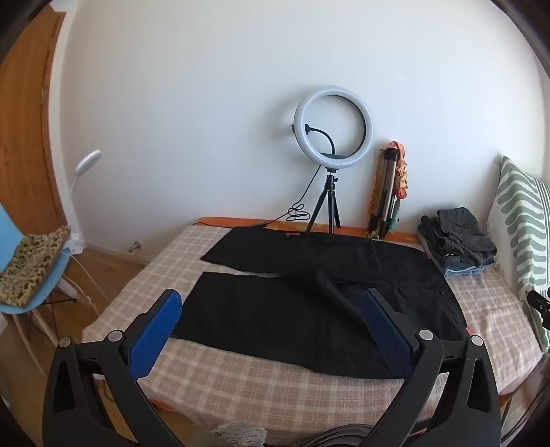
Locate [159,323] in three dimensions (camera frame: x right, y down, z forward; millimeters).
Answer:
(-51, 43, 79)

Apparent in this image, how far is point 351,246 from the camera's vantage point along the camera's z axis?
58.5 centimetres

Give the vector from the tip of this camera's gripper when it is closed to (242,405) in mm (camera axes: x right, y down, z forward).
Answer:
(-42, 224, 94)

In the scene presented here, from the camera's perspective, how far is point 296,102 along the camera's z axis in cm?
57.8

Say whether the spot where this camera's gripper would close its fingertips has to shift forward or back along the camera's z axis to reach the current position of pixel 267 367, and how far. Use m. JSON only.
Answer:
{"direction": "forward", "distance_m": 0.156}

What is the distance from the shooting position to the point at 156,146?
0.732 metres

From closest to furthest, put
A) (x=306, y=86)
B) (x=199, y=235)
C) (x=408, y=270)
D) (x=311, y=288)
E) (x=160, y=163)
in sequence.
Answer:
1. (x=311, y=288)
2. (x=408, y=270)
3. (x=306, y=86)
4. (x=199, y=235)
5. (x=160, y=163)

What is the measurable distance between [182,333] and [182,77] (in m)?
0.804

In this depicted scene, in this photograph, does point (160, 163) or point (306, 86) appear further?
point (160, 163)

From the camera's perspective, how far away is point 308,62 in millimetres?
503

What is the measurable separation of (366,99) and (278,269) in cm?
57.3

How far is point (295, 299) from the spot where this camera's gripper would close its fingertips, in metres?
0.313

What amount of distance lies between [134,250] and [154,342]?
1234mm

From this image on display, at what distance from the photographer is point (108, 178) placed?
85.6cm

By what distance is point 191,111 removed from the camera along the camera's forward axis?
644 mm

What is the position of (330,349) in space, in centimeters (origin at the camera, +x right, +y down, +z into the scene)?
(9.9, 20.6, 30.7)

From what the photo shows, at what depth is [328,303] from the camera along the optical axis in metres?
0.386

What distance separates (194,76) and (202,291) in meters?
0.706

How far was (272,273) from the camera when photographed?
1.629 ft

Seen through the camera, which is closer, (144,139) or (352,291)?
(352,291)

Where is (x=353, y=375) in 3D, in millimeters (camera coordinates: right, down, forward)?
(131, 235, 258)

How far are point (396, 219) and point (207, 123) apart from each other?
0.721m

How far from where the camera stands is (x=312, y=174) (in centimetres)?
68.0

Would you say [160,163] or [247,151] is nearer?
[247,151]

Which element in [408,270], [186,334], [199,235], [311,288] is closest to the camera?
[186,334]

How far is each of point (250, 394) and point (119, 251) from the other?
4.204 feet

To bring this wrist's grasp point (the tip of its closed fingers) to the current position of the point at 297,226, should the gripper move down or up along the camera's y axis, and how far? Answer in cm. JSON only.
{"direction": "up", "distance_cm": 4.0}
